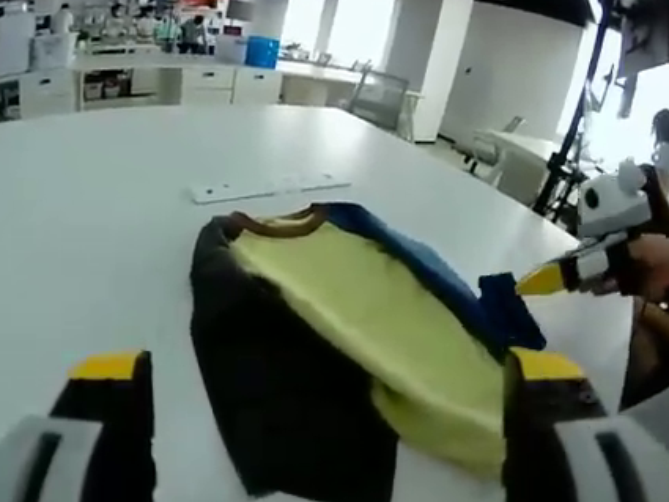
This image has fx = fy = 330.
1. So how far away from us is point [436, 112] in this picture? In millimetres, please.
Approximately 4262 millimetres
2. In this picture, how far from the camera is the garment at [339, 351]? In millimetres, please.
Approximately 260 millimetres
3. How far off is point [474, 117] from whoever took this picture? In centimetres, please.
Approximately 446.6 centimetres
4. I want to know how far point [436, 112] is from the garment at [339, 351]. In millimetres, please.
Approximately 4720 millimetres
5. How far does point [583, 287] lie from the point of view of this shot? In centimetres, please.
Approximately 27.1 centimetres
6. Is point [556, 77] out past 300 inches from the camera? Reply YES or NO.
NO
